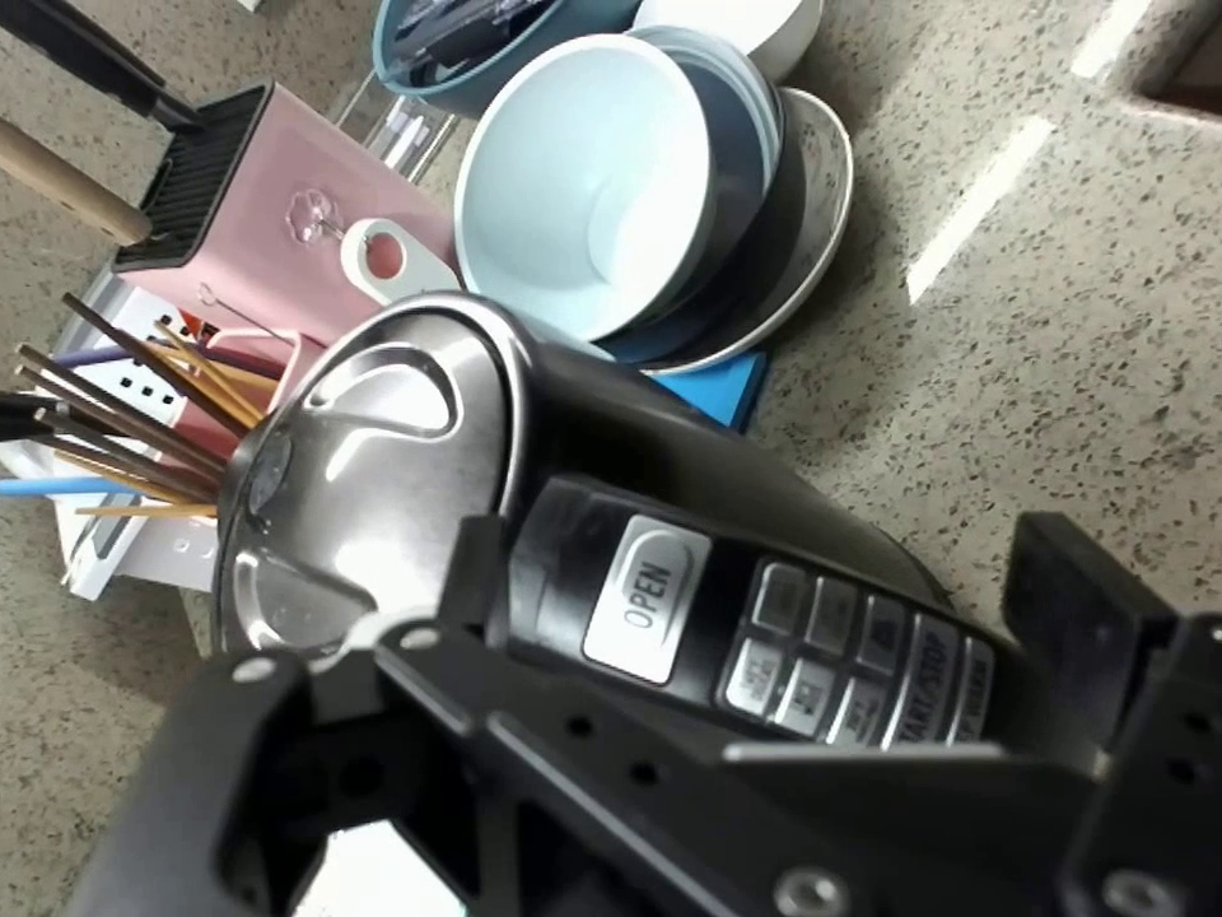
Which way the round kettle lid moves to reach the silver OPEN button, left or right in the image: right.
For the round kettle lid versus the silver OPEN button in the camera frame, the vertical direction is up.
